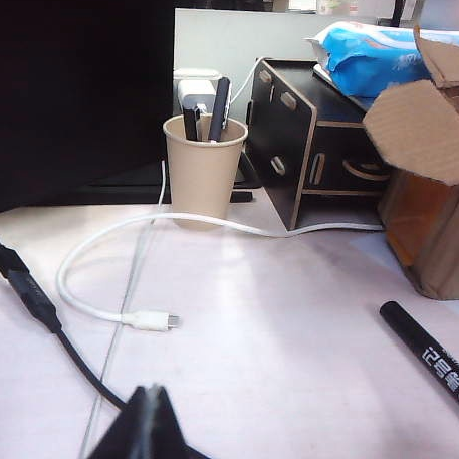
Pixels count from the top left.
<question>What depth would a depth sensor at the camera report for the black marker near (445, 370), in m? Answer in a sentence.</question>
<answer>The distance between the lens and the black marker near (445, 370) is 0.284 meters.</answer>
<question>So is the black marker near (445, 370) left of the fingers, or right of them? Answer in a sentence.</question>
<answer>With the gripper as reference, the black marker near (445, 370) sits to the right.</answer>
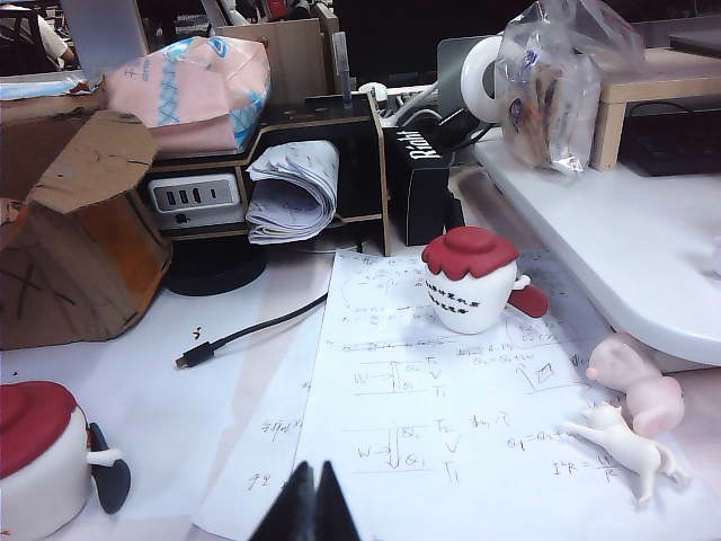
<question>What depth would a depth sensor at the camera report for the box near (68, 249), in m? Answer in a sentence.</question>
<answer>The distance between the lens and the box is 0.349 meters.</answer>
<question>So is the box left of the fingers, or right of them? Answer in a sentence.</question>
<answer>With the gripper as reference, the box sits to the left.</answer>
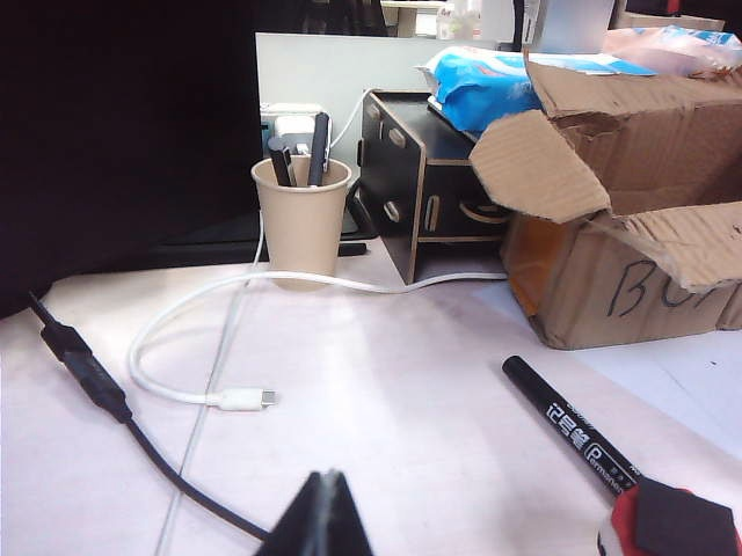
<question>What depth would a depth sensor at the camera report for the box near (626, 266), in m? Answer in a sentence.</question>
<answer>The distance between the lens and the box near (626, 266) is 0.337 meters.</answer>
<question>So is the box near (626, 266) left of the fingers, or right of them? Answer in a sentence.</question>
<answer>With the gripper as reference, the box near (626, 266) sits to the right.</answer>
